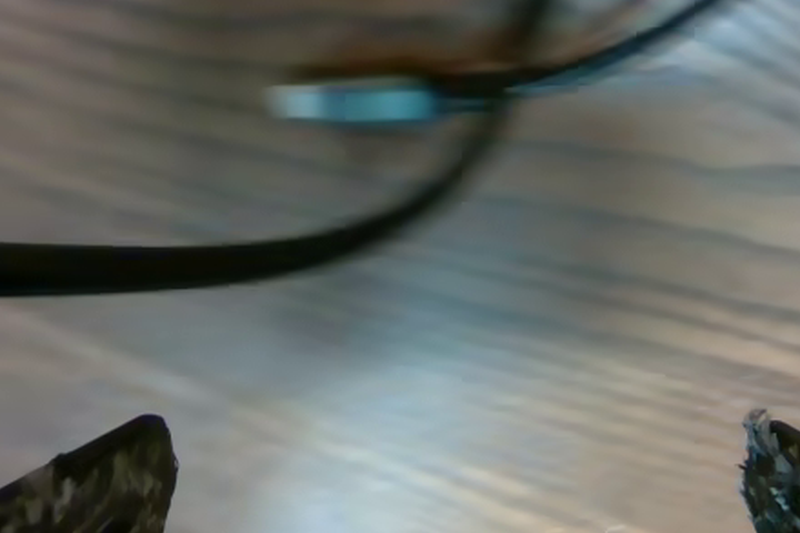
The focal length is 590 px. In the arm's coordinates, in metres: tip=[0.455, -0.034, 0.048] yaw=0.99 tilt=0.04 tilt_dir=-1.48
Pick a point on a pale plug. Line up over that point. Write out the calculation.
Pale plug: pixel (364, 99)
Spot straight below the gripper: (467, 282)
Error right in the image ≈ -0.020 m
Error up in the image ≈ 0.044 m
Image right, in the arm's axes = (cos(yaw), sin(yaw)) = (cos(0.99), sin(0.99)) = (0.549, 0.836)
Image up, in the arm's axes = (-sin(yaw), cos(yaw)) = (-0.836, 0.549)
Move = error right * image right + error up * image up = -0.020 * (0.549, 0.836) + 0.044 * (-0.836, 0.549) = (-0.048, 0.007) m
New position = tip + move = (0.455, -0.034) + (-0.048, 0.007) = (0.407, -0.027) m
Length of the move = sqrt((-0.048)^2 + 0.007^2) = 0.049 m
Lined up before the move (within 0.02 m)? 0.049 >= 0.02, so no
